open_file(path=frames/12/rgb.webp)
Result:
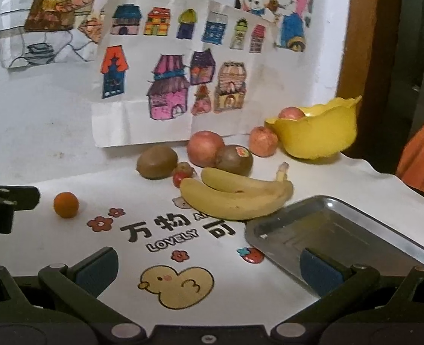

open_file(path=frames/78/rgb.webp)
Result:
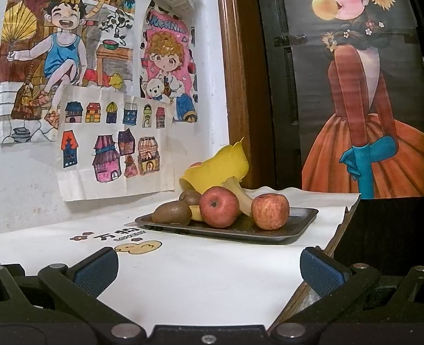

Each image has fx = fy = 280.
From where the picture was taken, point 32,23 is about 17.8 inches away.
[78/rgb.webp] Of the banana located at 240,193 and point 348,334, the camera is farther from the banana located at 240,193.
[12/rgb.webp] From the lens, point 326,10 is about 24.5 inches away.
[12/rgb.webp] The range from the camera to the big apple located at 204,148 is 18.6 inches.
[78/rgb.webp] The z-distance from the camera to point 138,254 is 14.0 inches.
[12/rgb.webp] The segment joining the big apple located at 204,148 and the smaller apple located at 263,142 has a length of 5.7 inches.
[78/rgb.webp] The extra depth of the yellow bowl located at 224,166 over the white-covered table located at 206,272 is 17.9 inches.
